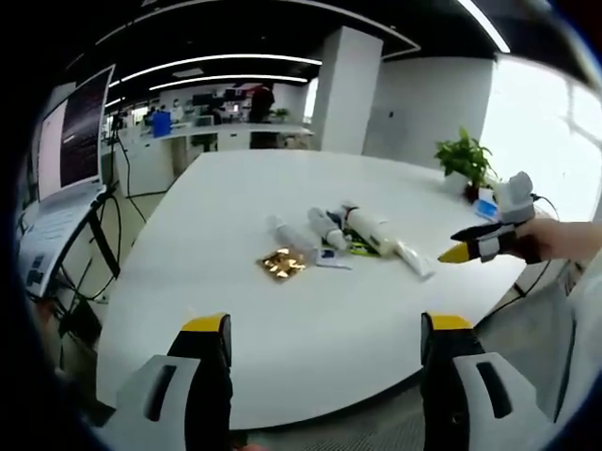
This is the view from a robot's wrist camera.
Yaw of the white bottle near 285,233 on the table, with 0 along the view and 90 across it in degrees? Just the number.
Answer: 44
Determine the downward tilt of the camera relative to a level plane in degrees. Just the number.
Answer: 32
